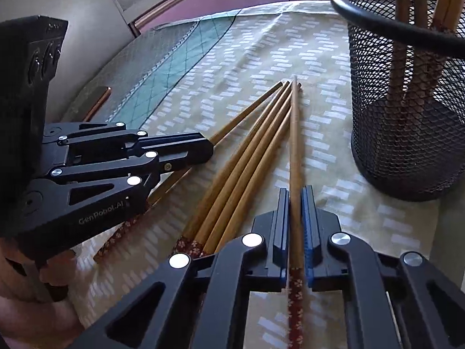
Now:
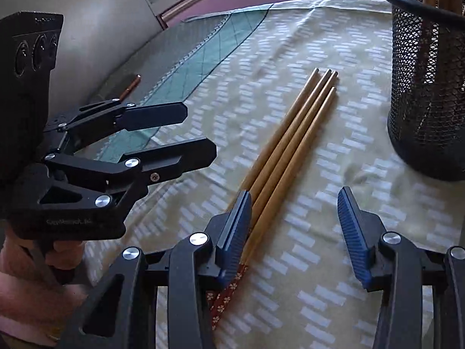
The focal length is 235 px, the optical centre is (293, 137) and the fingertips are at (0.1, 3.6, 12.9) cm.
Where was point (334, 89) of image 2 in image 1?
[296, 102]
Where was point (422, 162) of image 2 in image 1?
[388, 182]
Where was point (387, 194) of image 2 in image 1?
[348, 219]
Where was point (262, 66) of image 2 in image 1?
[224, 78]
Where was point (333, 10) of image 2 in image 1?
[300, 15]
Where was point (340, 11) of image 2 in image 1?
[308, 16]
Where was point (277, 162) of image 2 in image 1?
[235, 184]
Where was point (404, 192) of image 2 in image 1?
[367, 216]
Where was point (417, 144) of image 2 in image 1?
[381, 164]
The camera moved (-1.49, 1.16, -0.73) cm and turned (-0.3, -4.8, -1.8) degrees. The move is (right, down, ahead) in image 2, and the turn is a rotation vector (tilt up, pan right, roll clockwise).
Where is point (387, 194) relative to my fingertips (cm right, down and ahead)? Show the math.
Same point in image 1: (348, 219)
Lens distortion: small
With the camera's turn undone = (348, 219) rotated by (0.3, 4.8, 1.8) degrees = (366, 222)
Shift in y = 222 - 194 = 28 px
Pixels from centre = 222 - 137 = 85 px
Depth = (focal length * move down - pixels from centre * move ahead) / shift = (235 * 1.16 - 85 * (-0.73)) / 28 = (272.6 - (-62.05)) / 28 = 334.65 / 28 = 12.0 cm
Right of the camera: about 5.2 cm
Down from the camera: about 3.2 cm
From the fingertips = (right, down, depth) - fingertips = (5.2, 3.2, 12.0) - (0.1, 3.6, 12.9) = (5.1, -0.4, -0.9) cm
Is that point where the fingertips would close? no
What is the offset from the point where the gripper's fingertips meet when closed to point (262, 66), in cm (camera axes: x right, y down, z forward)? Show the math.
Same point in image 1: (224, 78)
Lens distortion: too large to triangulate
Depth: about 23.5 cm
Right of the camera: about -3.2 cm
Down from the camera: about -7.4 cm
From the fingertips = (right, down, depth) - fingertips = (-3.2, -7.4, 23.5) - (0.1, 3.6, 12.9) = (-3.3, -11.0, 10.6) cm
Is that point where the fingertips would close? no
